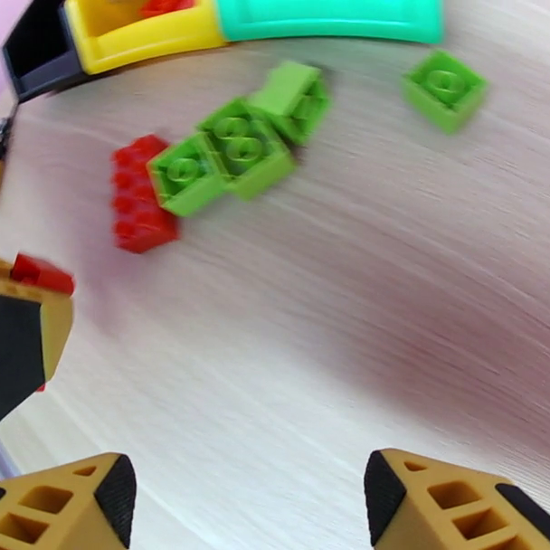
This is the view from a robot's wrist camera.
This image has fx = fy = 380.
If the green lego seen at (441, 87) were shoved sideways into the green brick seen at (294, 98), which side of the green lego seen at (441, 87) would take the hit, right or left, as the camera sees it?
left
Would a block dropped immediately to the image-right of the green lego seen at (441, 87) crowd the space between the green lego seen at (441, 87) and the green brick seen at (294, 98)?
no
